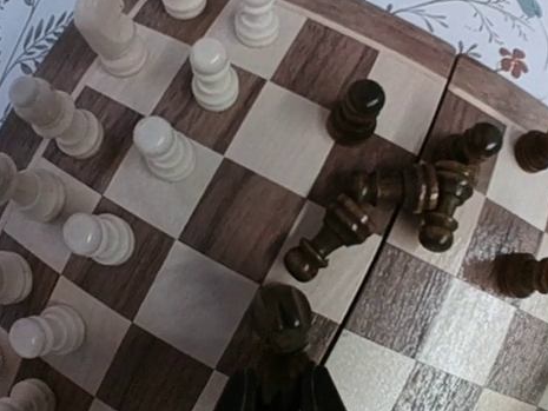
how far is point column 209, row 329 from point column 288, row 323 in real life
4.4 cm
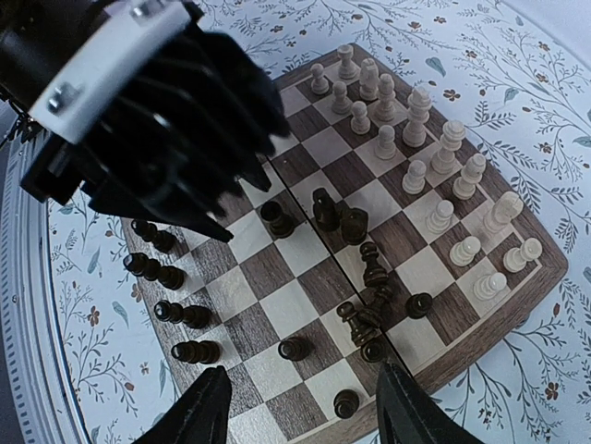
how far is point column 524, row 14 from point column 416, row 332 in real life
46.5 cm
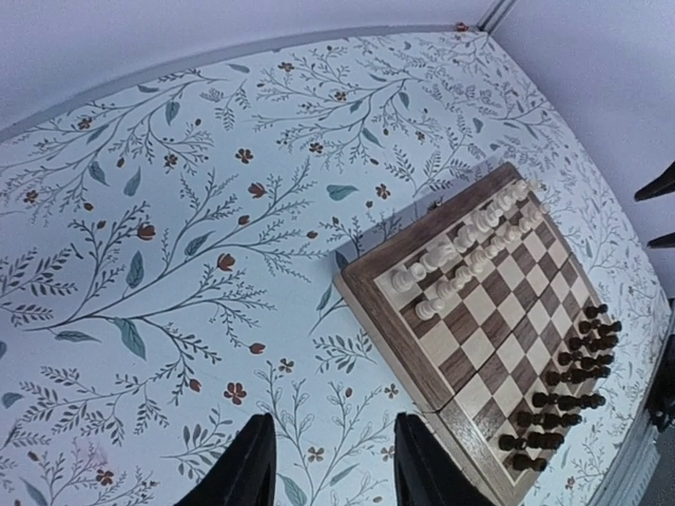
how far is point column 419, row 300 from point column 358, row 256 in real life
6.8 cm
